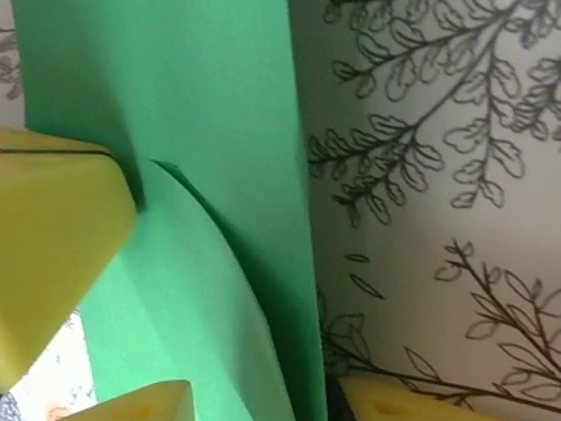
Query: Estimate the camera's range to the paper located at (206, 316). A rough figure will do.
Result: 10cm
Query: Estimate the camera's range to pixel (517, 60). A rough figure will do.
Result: 6cm
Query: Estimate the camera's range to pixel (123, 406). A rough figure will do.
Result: 8cm
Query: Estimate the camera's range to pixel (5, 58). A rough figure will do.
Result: 13cm
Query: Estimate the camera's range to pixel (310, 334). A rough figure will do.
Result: 9cm
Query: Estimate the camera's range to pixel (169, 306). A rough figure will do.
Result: 12cm
